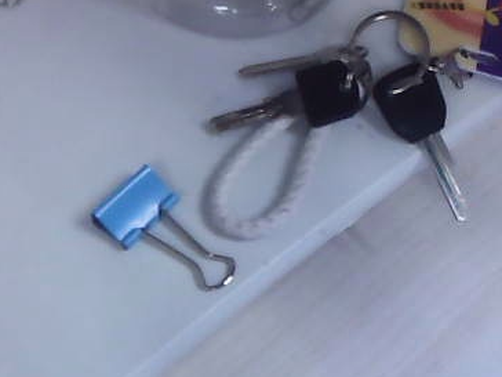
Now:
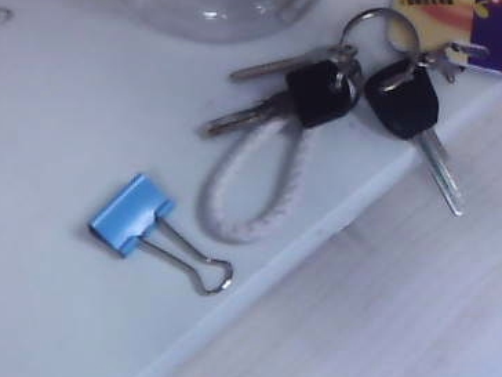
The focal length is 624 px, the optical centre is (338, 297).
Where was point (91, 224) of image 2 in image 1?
[95, 214]
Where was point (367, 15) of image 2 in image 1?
[379, 17]
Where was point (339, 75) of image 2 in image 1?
[349, 75]
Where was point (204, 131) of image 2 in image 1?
[212, 127]
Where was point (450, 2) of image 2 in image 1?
[461, 7]
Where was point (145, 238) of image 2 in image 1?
[148, 230]
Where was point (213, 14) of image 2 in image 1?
[223, 8]
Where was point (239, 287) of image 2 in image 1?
[240, 284]
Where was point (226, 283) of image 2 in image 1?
[228, 279]
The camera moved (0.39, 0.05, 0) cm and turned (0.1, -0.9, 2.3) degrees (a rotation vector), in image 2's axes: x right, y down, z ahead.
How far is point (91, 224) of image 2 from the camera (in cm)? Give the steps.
Same point in image 1: (95, 214)
Lens distortion: small
Without the rotation = (95, 214) rotated by (-0.1, 0.9, -2.3) degrees = (103, 225)
Parallax in x = 103 - 91 = 12 px
Pixels from centre = 103 - 338 = -235 px
Depth = (focal length * move right - pixels from centre * move ahead) / parallax = (624 * 0.39 - (-235) * 0) / 12 = (243.36 - 0) / 12 = 243.36 / 12 = 20.3 cm
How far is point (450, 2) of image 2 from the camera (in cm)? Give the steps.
Same point in image 1: (461, 7)
Lens distortion: small
Without the rotation = (461, 7) rotated by (-0.1, 0.9, -2.3) degrees = (459, 3)
Parallax in x = 459 - 450 = 9 px, too small to triangulate
Depth: about 26.6 cm
